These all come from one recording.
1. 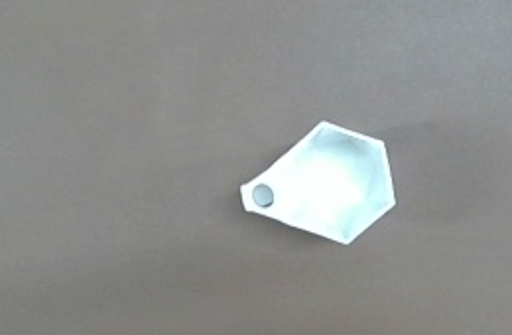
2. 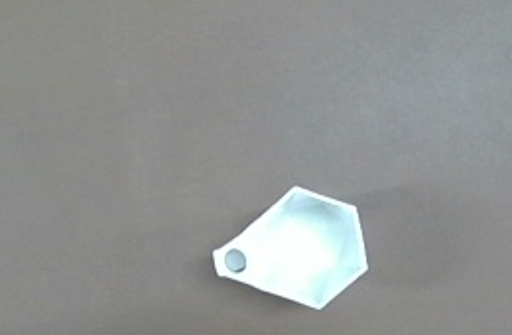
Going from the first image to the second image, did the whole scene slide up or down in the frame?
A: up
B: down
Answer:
B: down
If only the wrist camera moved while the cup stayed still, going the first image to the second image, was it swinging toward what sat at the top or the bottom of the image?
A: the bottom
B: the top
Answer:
B: the top
